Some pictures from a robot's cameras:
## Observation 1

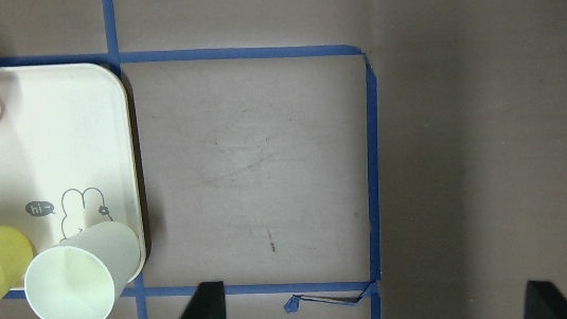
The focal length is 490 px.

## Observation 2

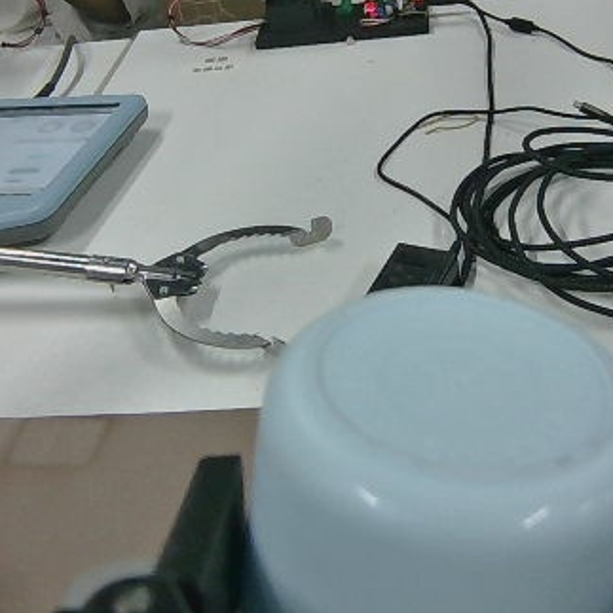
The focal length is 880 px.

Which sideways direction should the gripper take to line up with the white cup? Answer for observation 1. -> left
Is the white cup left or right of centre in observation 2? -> right
